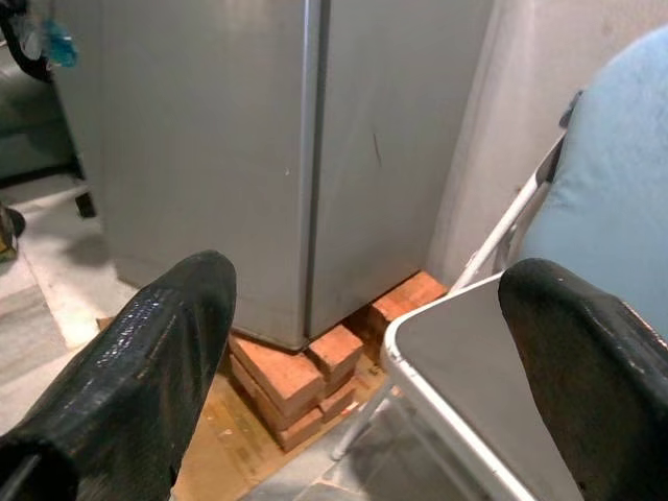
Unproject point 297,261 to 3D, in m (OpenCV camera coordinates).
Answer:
(-0.060, 0.028, 0.709)

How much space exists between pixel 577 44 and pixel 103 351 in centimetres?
84.6

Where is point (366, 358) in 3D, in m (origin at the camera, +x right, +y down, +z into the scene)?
(0.079, 0.278, 1.036)

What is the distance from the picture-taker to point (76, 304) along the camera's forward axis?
1158 mm

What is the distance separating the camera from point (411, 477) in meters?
0.845

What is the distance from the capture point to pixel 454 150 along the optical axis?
0.902 meters

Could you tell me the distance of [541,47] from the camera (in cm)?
74.1

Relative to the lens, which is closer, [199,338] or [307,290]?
[199,338]

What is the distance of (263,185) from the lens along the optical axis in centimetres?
67.0

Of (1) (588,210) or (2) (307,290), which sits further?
(2) (307,290)

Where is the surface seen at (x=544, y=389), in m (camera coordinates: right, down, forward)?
(0.042, 0.029, 0.085)

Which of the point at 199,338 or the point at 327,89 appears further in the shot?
the point at 327,89

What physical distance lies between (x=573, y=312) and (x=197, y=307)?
6.7cm

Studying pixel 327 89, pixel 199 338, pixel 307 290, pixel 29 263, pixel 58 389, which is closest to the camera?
pixel 58 389

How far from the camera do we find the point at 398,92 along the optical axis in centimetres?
66.6

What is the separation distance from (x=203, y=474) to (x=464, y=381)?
57.5cm

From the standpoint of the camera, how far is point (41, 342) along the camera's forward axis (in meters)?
1.050

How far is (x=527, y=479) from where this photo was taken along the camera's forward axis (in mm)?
452

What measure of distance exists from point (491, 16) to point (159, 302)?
85.9 centimetres

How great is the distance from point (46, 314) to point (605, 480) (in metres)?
1.339

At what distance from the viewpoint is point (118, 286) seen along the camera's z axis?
1.220 meters

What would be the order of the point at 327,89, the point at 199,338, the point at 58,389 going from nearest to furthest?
1. the point at 58,389
2. the point at 199,338
3. the point at 327,89

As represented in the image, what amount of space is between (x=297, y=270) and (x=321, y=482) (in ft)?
1.430
